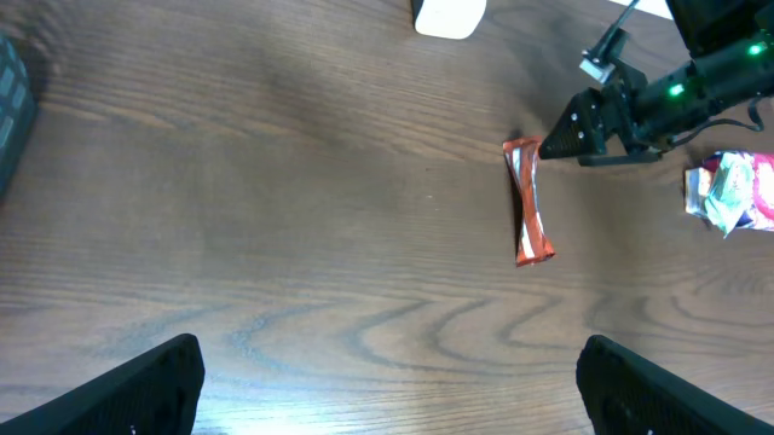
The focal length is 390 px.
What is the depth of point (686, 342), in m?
0.58
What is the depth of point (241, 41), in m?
0.46
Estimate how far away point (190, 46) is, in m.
0.44
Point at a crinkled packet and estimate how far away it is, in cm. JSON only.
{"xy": [536, 248], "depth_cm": 50.6}
